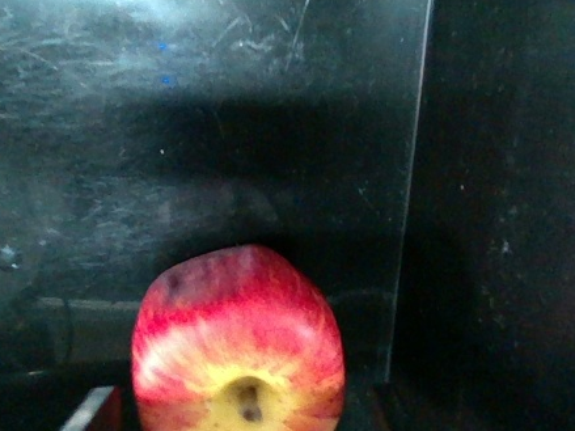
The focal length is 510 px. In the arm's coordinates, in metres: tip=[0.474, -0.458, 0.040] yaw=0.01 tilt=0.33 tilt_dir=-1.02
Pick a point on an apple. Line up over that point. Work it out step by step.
Apple: pixel (239, 370)
Going straight down, the gripper lands at: (245, 403)
Error right in the picture ≈ -0.003 m
Error up in the picture ≈ 0.027 m
Picture right, in the arm's axes = (cos(yaw), sin(yaw)) = (cos(0.01), sin(0.01)) = (1.000, 0.010)
Picture up, in the arm's axes = (-sin(yaw), cos(yaw)) = (-0.010, 1.000)
Move = error right × picture right + error up × picture up = -0.003 × (1.000, 0.010) + 0.027 × (-0.010, 1.000) = (-0.003, 0.027) m
Target = tip + move = (0.474, -0.458) + (-0.003, 0.027) = (0.471, -0.431) m
Distance to move = √((-0.003)² + 0.027²) = 0.027 m
Lined up before moving (within 0.02 m)? 0.027 ≥ 0.02, so no
